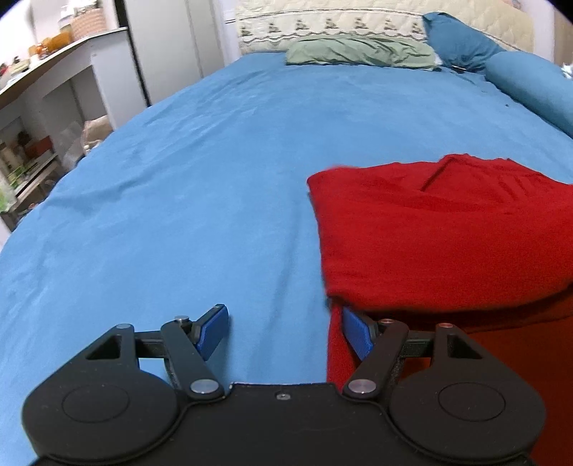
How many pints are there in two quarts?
Four pints
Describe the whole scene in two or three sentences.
A bed with a blue sheet fills most of the view, with a partly folded red cloth on the right and pillows by a pale patterned headboard. A black gripper reaches in from the bottom edge. On the left, beside the bed, there is a table or shelf with assorted items on and under it.
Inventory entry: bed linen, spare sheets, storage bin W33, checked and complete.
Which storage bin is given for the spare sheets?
The spare sheets are in storage bin W33.
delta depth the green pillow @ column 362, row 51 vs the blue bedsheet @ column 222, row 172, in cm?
Around 50.8 cm
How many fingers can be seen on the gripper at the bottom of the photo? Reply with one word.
Two
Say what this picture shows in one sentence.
A black gripper with blue-tipped fingers is at a red cloth lying on a bed with a blue sheet.
